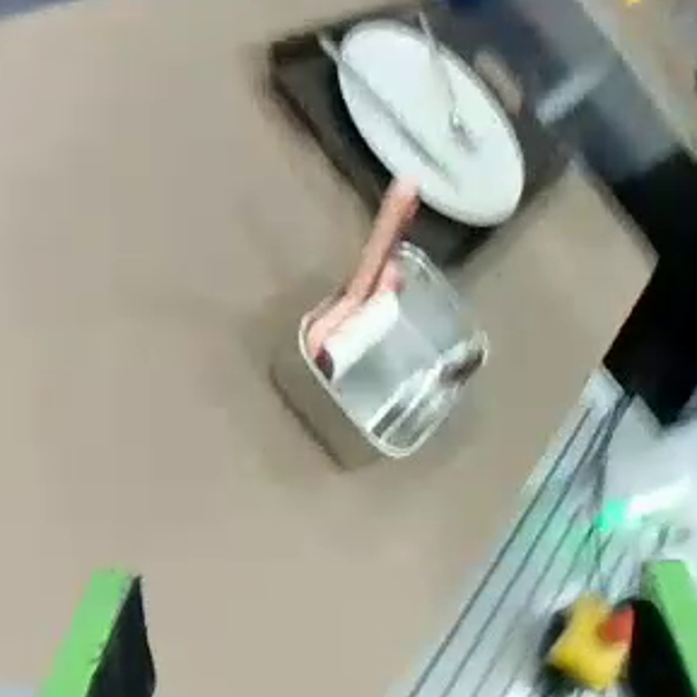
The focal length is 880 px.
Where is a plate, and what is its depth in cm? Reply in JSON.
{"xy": [394, 75], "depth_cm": 92.7}
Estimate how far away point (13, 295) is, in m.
0.55
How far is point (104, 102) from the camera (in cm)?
67.3
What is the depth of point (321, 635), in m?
0.58
